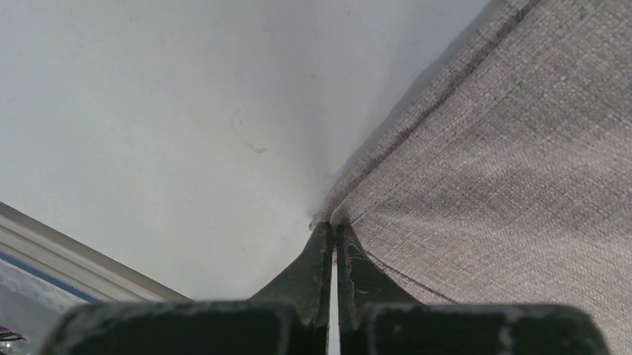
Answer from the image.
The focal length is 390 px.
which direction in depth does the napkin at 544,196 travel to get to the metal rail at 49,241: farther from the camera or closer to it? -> farther
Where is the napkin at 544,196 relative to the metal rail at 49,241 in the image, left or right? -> right
